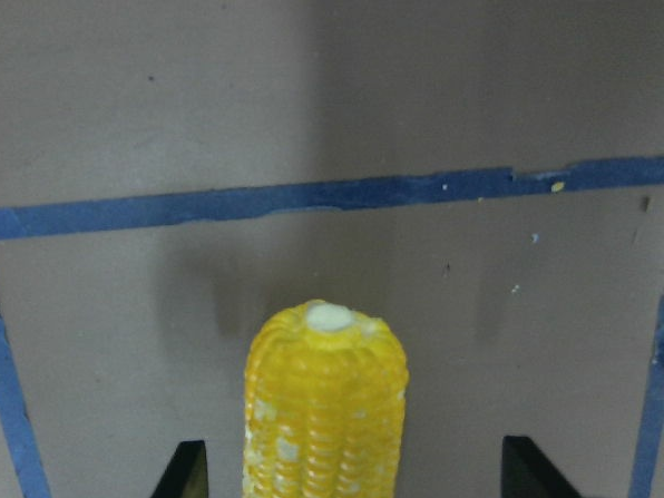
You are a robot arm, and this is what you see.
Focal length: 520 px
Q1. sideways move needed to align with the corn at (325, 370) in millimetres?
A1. left: 8 millimeters

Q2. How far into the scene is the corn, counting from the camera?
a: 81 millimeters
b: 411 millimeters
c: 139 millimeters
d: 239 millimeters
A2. c

